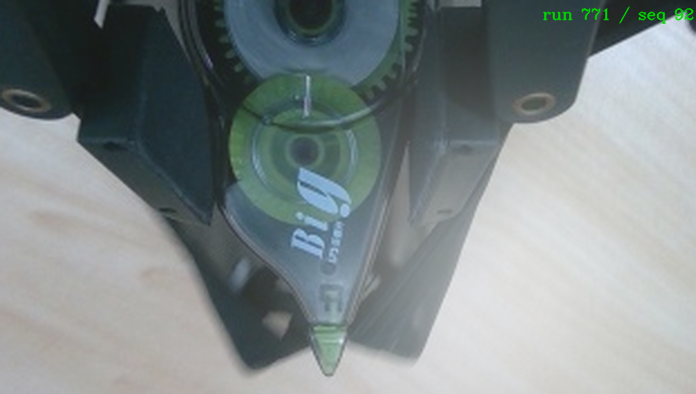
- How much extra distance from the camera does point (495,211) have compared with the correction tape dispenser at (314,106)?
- 0.131 m.
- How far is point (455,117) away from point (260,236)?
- 0.042 m.
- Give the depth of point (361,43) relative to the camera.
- 0.077 m.
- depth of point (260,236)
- 0.091 m.
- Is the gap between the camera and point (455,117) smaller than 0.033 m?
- No.
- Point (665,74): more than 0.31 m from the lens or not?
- No.
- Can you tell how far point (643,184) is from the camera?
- 0.206 m.
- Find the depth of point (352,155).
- 0.082 m.
